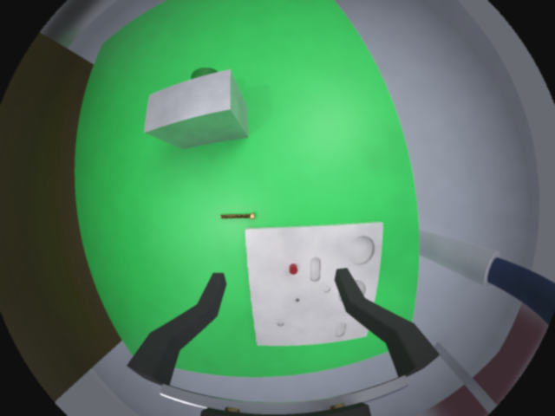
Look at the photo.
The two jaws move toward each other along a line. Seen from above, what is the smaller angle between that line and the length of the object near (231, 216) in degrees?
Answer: 0
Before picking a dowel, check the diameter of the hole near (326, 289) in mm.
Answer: 10
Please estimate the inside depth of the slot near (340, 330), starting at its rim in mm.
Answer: 5
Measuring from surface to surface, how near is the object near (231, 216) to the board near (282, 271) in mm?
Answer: 10
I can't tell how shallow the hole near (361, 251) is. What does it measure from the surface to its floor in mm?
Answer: 7
